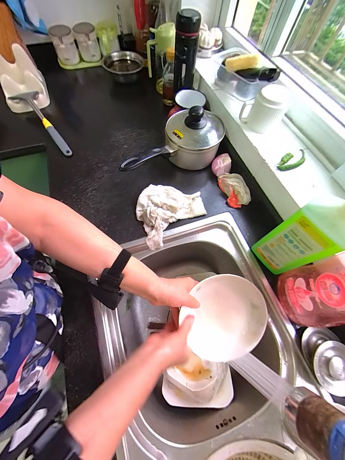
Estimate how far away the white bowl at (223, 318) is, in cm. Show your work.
Edge pixels: (178, 318), (268, 318)
Real size ≈ 19.3 cm
Apparent size = 268 - 178 = 90 px
Focal length ≈ 180 px
Distance = focal length · real size / apparent size = 180 · 19.3 / 90 = 38.6 cm
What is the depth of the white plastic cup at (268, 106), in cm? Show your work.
Edge pixels: (245, 127), (289, 90)
Real size ≈ 14.5 cm
Apparent size = √((289 - 245)² + (127 - 90)²) = 57 px
Distance = focal length · real size / apparent size = 180 · 14.5 / 57 = 45.8 cm
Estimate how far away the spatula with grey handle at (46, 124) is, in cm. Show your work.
Edge pixels: (12, 95), (72, 155)
Real size ≈ 27.3 cm
Apparent size = √((72 - 12)² + (155 - 95)²) = 85 px
Distance = focal length · real size / apparent size = 180 · 27.3 / 85 = 57.8 cm
